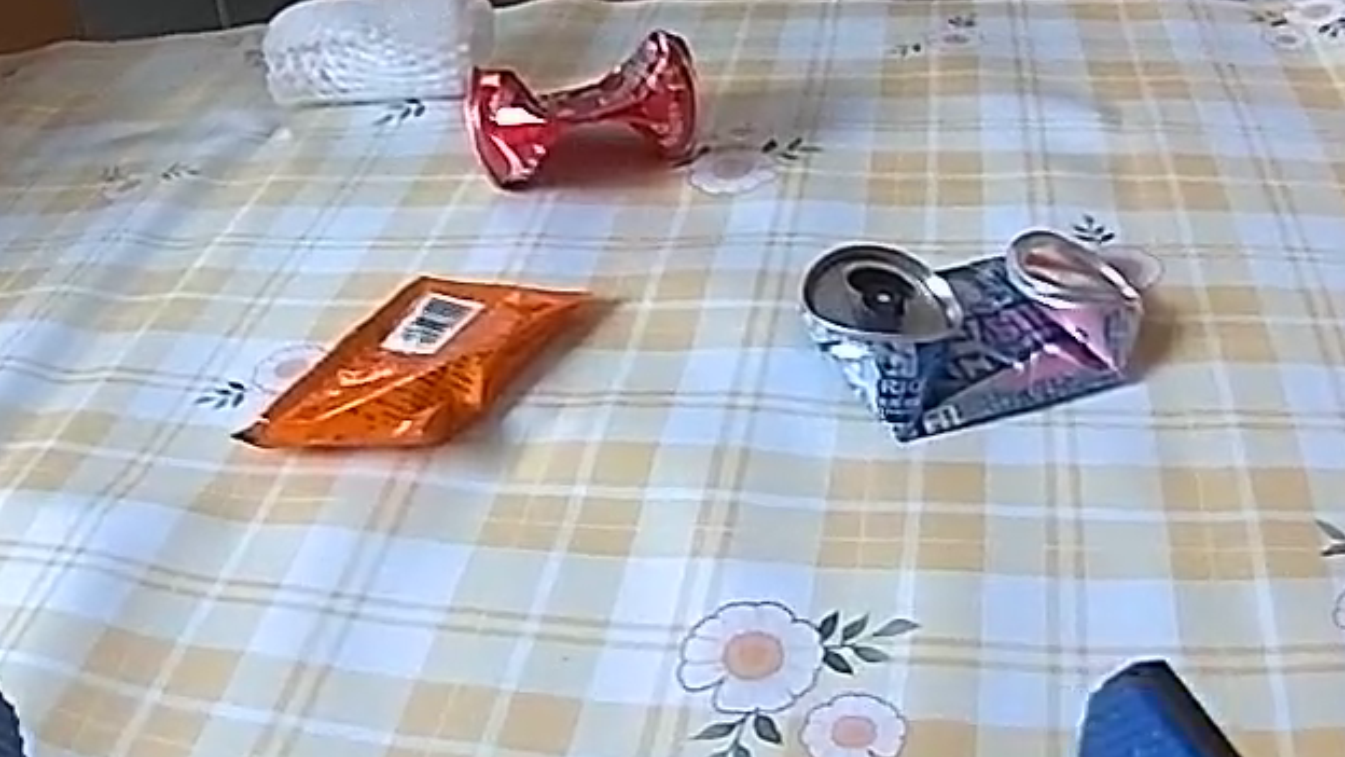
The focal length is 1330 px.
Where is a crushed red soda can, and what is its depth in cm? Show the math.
Location: (643, 95)
Edge pixels: (471, 126), (698, 93)
Span in the image = √((698 − 471)² + (126 − 93)²) = 229 px
Physical span ≈ 9.6 cm
Distance = focal length × physical span ÷ span in the image = 1330 × 9.6 ÷ 229 = 55.8 cm
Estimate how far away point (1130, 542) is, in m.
0.358
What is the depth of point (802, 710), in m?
0.332
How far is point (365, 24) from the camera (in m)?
0.660
